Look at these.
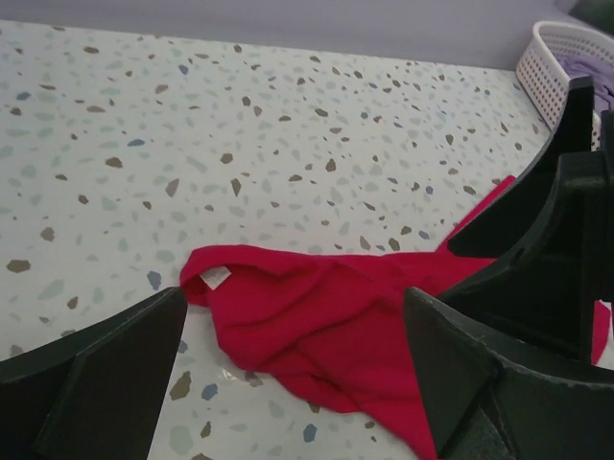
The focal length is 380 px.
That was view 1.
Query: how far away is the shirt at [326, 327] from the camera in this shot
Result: Approx. 357 mm
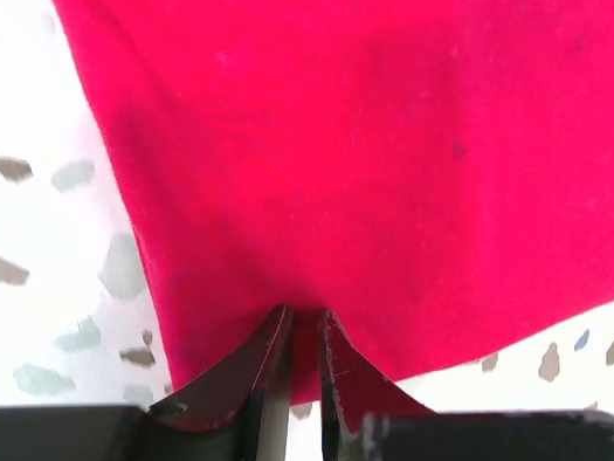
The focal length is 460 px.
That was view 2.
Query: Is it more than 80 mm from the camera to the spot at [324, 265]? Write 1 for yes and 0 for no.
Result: 1
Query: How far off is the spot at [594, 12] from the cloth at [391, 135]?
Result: Approx. 84 mm
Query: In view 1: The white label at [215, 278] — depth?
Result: Approx. 360 mm
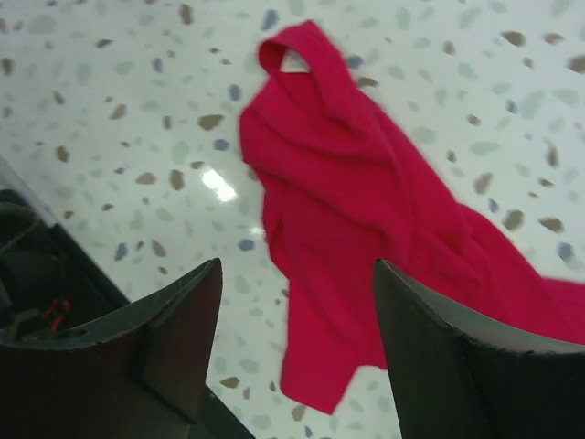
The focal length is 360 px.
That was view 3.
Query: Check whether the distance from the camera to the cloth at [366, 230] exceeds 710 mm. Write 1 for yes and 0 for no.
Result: 0
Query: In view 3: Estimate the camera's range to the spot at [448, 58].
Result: Approx. 309 mm
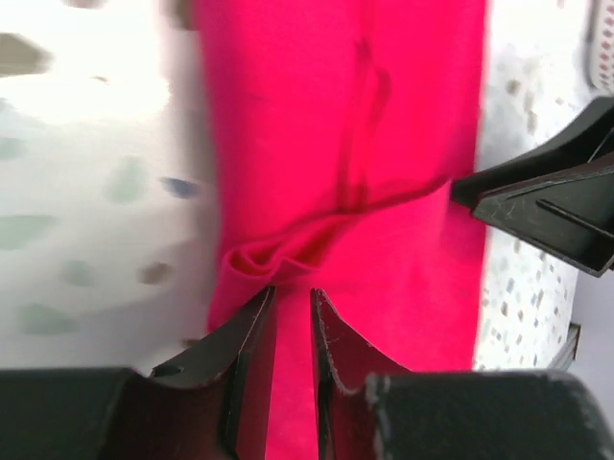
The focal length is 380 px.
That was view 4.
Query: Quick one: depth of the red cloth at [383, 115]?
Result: Approx. 191 mm
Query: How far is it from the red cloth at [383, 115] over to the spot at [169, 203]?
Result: Approx. 117 mm
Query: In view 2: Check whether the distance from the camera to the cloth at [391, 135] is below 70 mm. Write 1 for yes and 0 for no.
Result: 0
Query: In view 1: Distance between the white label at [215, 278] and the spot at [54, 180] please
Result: Approx. 219 mm
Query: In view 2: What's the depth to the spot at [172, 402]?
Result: Approx. 76 mm
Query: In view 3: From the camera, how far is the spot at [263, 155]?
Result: Approx. 303 mm
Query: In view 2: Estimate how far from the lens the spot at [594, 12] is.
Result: Approx. 152 mm
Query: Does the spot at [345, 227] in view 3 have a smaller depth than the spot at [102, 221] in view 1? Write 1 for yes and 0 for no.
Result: 1
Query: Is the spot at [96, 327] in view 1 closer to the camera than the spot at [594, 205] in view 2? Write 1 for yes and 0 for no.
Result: 1
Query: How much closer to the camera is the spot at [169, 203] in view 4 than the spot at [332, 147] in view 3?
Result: 150 mm
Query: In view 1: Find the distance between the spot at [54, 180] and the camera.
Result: Approx. 405 mm
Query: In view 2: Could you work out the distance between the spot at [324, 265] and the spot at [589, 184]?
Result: Approx. 106 mm
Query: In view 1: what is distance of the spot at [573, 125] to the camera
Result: Approx. 180 mm
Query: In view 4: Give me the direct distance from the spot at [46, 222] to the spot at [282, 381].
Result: Approx. 114 mm
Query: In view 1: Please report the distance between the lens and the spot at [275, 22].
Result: Approx. 614 mm
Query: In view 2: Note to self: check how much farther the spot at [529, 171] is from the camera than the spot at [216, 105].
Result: Approx. 27 mm
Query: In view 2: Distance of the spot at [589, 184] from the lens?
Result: Approx. 166 mm
